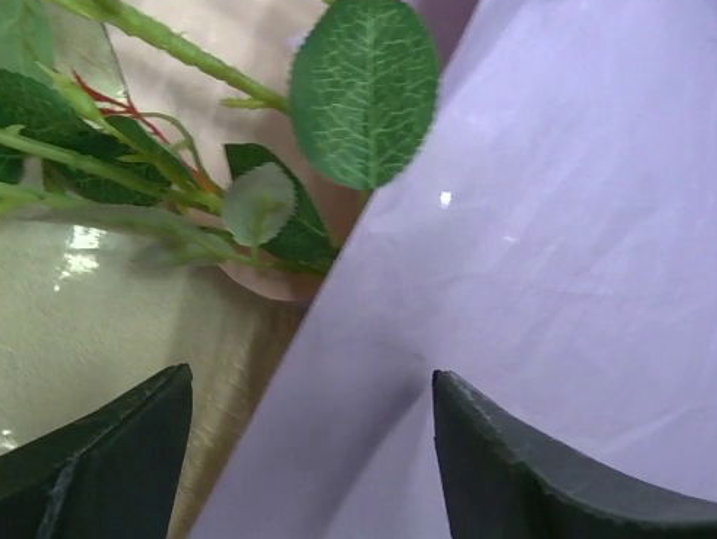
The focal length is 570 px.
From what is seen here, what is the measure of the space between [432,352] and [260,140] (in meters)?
0.096

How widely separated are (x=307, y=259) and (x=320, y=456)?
5.6 centimetres

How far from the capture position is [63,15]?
0.174 meters

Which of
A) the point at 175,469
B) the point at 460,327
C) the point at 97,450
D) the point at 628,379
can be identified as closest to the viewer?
the point at 97,450

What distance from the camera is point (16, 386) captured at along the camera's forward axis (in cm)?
16.2

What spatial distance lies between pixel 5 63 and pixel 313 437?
125 mm

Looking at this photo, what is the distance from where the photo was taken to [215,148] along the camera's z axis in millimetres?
191

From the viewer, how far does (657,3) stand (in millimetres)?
168

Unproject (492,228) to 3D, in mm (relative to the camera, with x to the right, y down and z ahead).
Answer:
(36, -11, 153)

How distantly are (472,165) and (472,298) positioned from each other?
35mm

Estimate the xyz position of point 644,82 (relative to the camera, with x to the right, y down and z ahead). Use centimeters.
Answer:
(8.3, -5.4, 16.8)

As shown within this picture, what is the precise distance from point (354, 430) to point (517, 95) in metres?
0.099

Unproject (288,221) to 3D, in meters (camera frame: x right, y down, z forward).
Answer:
(-0.019, -0.013, 0.150)

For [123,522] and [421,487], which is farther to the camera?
[421,487]

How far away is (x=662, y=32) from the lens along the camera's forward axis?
0.169m

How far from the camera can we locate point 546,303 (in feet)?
0.536

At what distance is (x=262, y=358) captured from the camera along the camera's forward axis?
19.4 cm

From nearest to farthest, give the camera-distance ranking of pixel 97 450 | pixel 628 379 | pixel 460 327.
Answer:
pixel 97 450, pixel 460 327, pixel 628 379

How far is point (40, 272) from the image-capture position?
167mm

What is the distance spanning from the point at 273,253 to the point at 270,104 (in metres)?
0.059

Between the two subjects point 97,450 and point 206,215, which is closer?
point 97,450

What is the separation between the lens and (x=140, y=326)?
7.01 inches

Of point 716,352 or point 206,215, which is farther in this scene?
point 716,352
